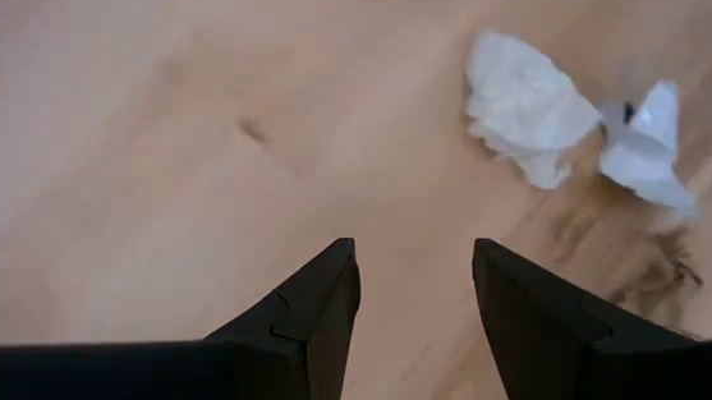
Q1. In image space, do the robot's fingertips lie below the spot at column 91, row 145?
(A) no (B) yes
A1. (B)

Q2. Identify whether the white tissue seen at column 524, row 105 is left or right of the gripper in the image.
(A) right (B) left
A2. (A)

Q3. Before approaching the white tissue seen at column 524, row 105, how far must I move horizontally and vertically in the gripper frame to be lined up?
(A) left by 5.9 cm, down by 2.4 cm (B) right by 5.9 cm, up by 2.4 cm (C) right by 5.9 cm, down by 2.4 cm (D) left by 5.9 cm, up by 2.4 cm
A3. (B)

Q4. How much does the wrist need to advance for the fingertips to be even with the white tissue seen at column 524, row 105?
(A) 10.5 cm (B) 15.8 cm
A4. (A)

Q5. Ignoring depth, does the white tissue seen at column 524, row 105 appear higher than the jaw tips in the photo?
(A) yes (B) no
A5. (A)

